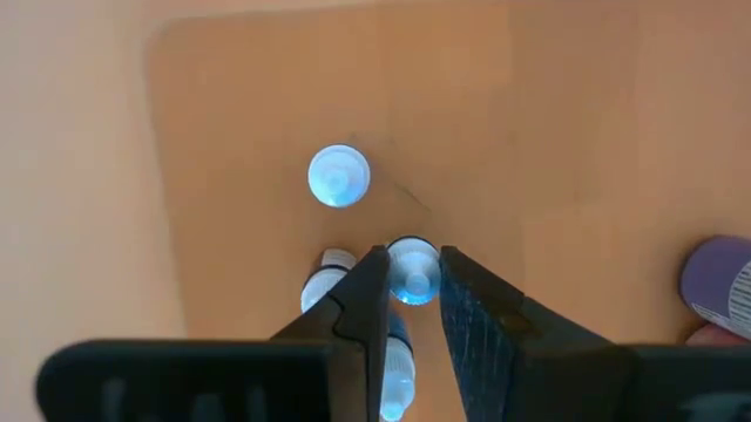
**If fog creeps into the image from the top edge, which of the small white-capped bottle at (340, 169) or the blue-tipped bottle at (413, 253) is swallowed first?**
the small white-capped bottle

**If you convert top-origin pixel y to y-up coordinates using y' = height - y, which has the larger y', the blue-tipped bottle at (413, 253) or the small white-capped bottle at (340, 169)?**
the small white-capped bottle

